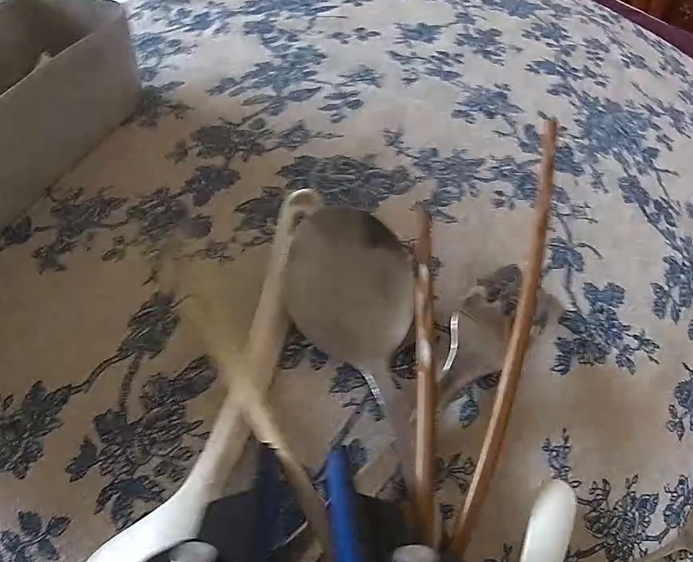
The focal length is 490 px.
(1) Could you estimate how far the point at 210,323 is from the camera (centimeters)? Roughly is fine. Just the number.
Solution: 15
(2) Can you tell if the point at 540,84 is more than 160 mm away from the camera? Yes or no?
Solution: yes
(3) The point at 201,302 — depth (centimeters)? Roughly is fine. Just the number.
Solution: 16
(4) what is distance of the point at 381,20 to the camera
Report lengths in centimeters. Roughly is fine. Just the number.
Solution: 30
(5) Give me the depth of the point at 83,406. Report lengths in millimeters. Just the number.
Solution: 133
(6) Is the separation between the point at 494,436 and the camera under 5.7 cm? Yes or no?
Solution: no
